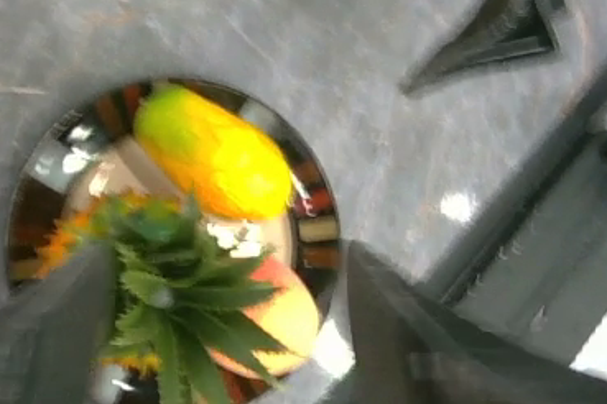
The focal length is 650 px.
### i want the pineapple at x=185, y=293 where the yellow-green plastic mango at x=214, y=156 is. how far left/right, up/down and forward/back in camera terms?
(A) right 1.1 centimeters, down 6.4 centimeters, forward 9.7 centimeters
(B) right 1.1 centimeters, up 6.4 centimeters, forward 9.7 centimeters
B

### Is the yellow-green plastic mango narrower than a width of 10 centimeters?
(A) Yes
(B) No
A

